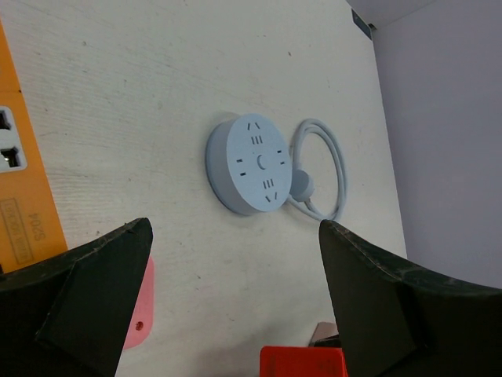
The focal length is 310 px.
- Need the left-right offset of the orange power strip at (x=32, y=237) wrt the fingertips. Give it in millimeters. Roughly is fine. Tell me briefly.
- Should be 105mm left.
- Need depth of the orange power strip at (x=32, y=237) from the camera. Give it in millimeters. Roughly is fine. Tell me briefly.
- Roughly 158mm from the viewpoint.
